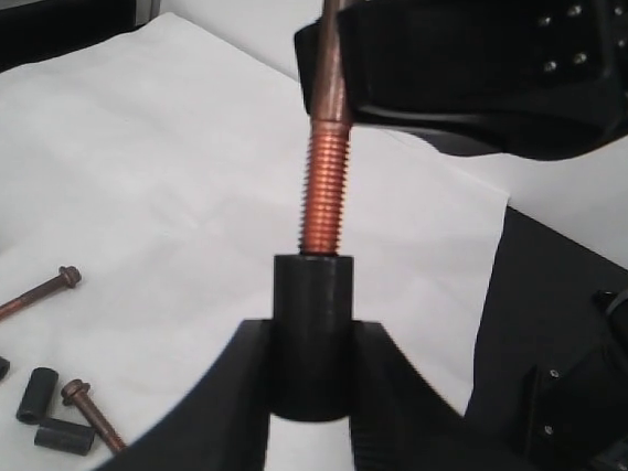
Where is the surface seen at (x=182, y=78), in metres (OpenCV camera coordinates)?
(-0.175, -0.209, 0.718)

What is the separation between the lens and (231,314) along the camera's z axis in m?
0.476

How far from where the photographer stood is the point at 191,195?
0.566 metres

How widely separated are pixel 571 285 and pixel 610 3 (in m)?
0.600

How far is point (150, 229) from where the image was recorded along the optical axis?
0.515m

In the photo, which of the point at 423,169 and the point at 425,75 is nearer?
the point at 425,75

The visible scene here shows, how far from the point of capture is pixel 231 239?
539 mm

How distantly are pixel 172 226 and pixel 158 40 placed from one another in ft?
1.216

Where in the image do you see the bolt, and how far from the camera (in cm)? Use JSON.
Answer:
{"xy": [325, 183], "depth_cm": 11.8}

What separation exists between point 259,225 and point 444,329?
0.699 ft

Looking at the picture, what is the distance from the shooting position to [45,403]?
0.366 metres

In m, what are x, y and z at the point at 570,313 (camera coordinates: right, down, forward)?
(0.291, 0.089, 0.632)

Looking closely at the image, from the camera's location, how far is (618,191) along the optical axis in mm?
694

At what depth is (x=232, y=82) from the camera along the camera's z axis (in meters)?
0.752

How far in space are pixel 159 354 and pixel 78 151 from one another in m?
0.253

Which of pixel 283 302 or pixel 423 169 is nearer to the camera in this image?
pixel 283 302

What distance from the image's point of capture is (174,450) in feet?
0.229

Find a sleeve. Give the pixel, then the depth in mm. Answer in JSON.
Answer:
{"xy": [312, 304], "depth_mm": 111}

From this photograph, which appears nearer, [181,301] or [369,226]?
[181,301]
